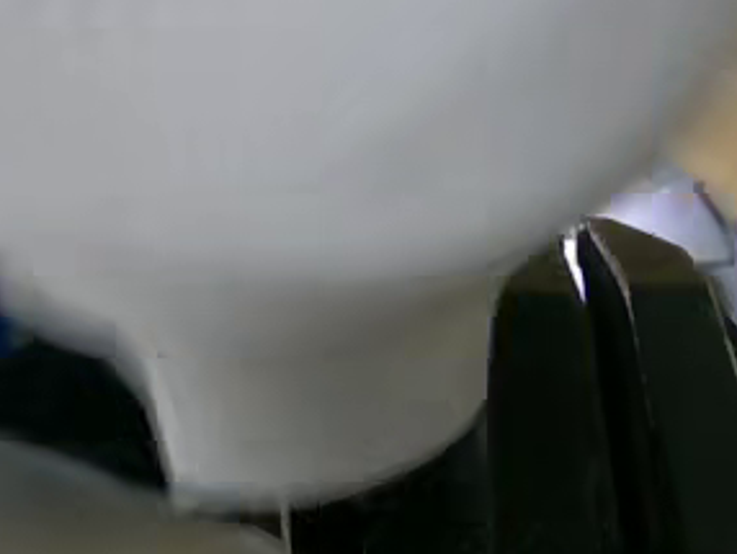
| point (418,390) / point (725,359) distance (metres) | 0.02 |
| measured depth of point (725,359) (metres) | 0.07 |
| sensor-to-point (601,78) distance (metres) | 0.05 |
